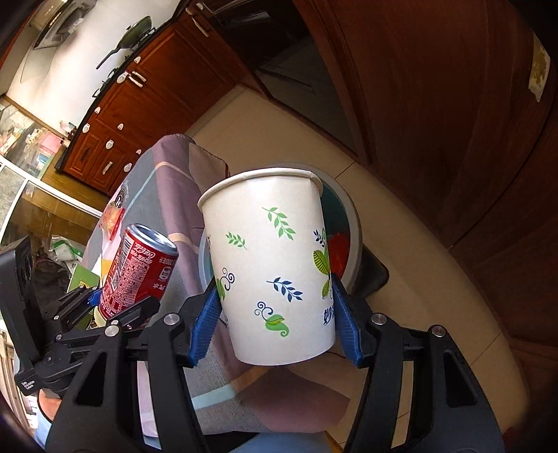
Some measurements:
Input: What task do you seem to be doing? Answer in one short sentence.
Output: I seem to be holding a cup over a round bin, probably to drop it in.
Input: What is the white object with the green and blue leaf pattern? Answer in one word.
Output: Cup
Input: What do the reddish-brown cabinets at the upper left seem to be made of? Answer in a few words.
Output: Varnished wood
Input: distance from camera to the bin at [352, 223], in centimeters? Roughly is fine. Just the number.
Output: 22
